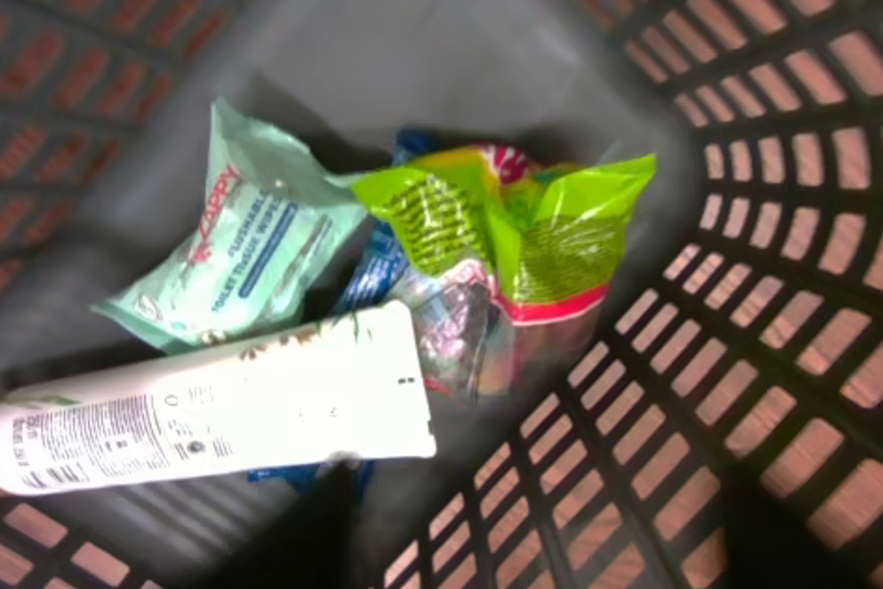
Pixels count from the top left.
Distance between end-effector fingertips and the pale green wipes pack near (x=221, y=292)? Answer in cm. Digits only.
23
